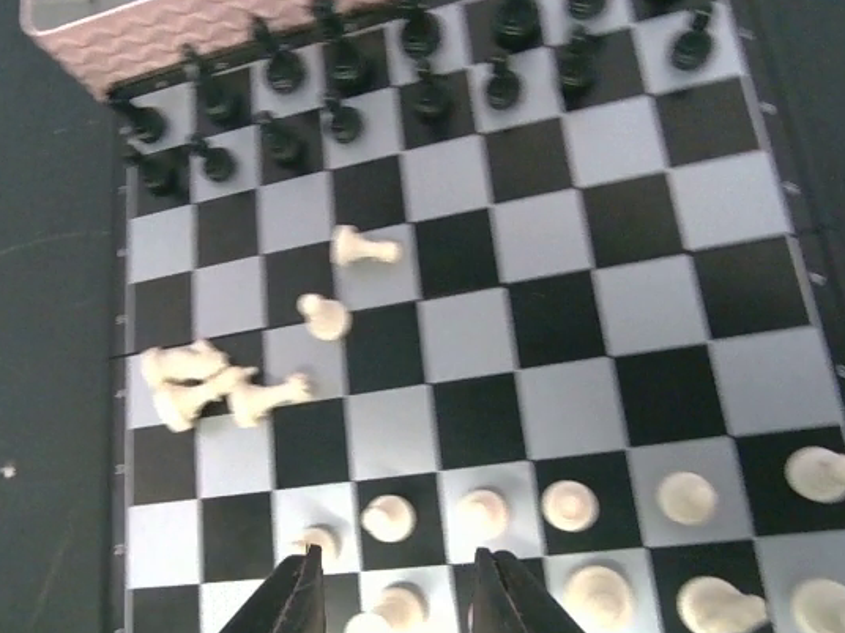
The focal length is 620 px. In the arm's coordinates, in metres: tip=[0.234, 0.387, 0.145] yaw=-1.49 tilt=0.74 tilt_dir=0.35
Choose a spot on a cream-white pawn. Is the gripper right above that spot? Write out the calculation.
Cream-white pawn: pixel (822, 476)
Where the gripper would land: (481, 557)
Error right in the picture ≈ 0.101 m
Error up in the picture ≈ 0.023 m
Picture right, in the arm's axes = (cos(yaw), sin(yaw)) = (cos(-1.49), sin(-1.49)) = (0.081, -0.997)
Picture up, in the arm's axes = (-sin(yaw), cos(yaw)) = (0.997, 0.081)
Move = error right * picture right + error up * picture up = 0.101 * (0.081, -0.997) + 0.023 * (0.997, 0.081) = (0.031, -0.099) m
New position = tip + move = (0.234, 0.387) + (0.031, -0.099) = (0.265, 0.288) m
Distance to move = sqrt(0.031^2 + (-0.099)^2) = 0.104 m
Lined up (within 0.02 m)? 0.104 >= 0.02, so no
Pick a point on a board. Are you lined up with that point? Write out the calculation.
Board: pixel (609, 314)
Where the gripper would land: (481, 557)
Error right in the picture ≈ 0.048 m
Error up in the picture ≈ 0.080 m
Picture right, in the arm's axes = (cos(yaw), sin(yaw)) = (cos(-1.49), sin(-1.49)) = (0.081, -0.997)
Picture up, in the arm's axes = (-sin(yaw), cos(yaw)) = (0.997, 0.081)
Move = error right * picture right + error up * picture up = 0.048 * (0.081, -0.997) + 0.080 * (0.997, 0.081) = (0.084, -0.041) m
New position = tip + move = (0.234, 0.387) + (0.084, -0.041) = (0.318, 0.346) m
Distance to move = sqrt(0.084^2 + (-0.041)^2) = 0.093 m
Lined up (within 0.02 m)? 0.093 >= 0.02, so no
